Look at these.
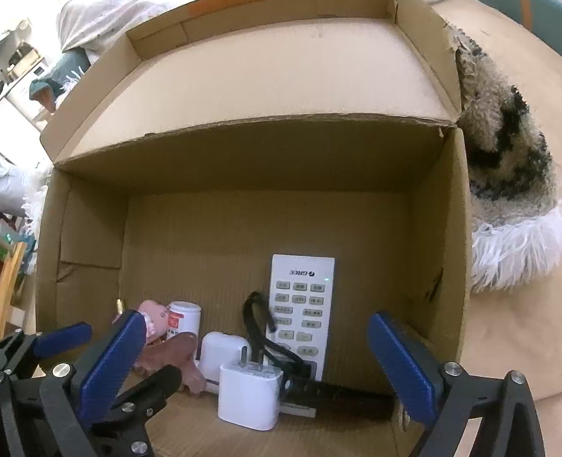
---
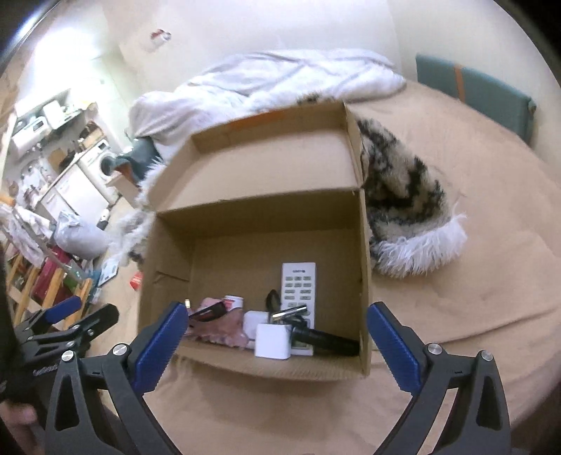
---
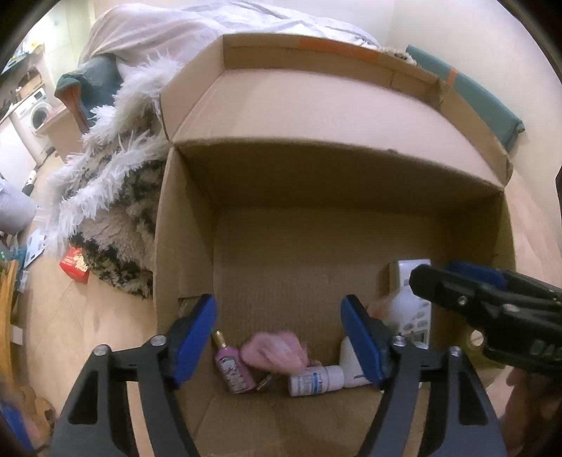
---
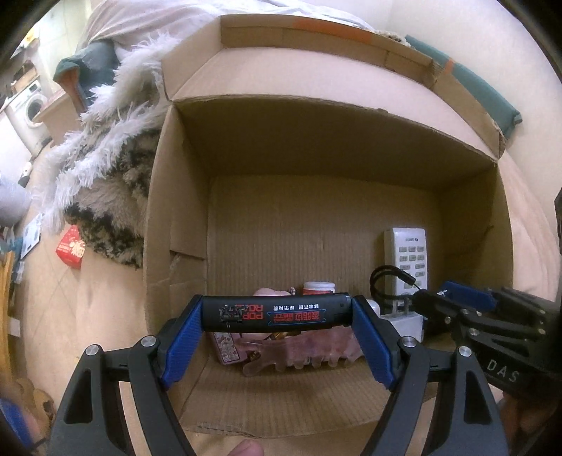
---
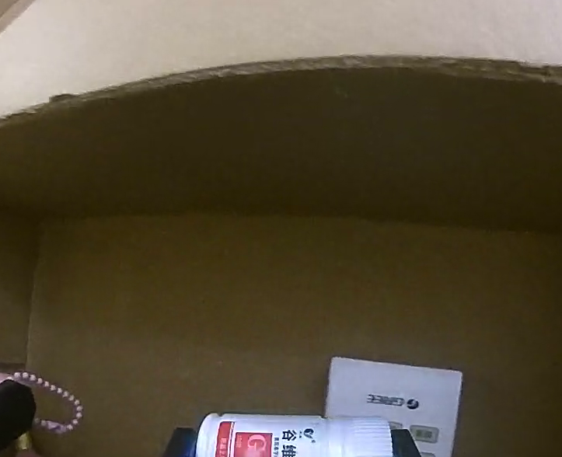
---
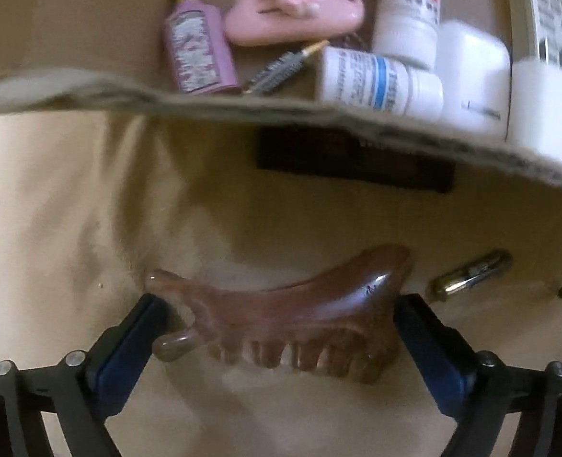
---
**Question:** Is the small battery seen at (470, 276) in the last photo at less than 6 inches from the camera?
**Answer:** Yes

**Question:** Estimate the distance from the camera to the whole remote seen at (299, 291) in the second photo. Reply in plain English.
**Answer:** I'd estimate 10.5 inches.

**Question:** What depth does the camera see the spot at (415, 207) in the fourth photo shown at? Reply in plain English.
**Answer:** That's 8.2 inches.

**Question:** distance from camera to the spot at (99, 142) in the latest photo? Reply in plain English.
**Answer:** Maybe 4.1 inches.

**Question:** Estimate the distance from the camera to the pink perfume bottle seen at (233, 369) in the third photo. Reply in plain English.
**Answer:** It's 6.2 inches away.

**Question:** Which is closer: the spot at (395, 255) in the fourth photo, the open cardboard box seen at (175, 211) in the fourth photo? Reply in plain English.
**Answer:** The open cardboard box seen at (175, 211) in the fourth photo, it seems.

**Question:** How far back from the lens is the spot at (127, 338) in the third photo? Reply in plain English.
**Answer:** Maybe 6.6 inches.

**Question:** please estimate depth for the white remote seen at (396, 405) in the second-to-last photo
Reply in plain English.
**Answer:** Roughly 5.5 inches.

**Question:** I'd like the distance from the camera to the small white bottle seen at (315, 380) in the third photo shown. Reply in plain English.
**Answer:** It's roughly 5.9 inches from the lens.

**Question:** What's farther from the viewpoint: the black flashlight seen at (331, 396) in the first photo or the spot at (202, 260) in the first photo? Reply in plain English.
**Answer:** The spot at (202, 260) in the first photo is the farther one.

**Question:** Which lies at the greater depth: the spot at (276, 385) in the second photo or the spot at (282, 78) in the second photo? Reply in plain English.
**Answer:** Farther: the spot at (282, 78) in the second photo

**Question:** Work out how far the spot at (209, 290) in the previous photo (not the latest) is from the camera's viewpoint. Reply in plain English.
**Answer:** 7.6 inches, roughly.

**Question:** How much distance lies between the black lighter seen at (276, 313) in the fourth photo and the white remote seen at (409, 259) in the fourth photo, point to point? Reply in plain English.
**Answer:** About 5.8 inches, straight-line.

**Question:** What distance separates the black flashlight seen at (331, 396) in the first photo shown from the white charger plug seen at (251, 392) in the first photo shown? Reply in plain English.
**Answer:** 2.1 inches or so.

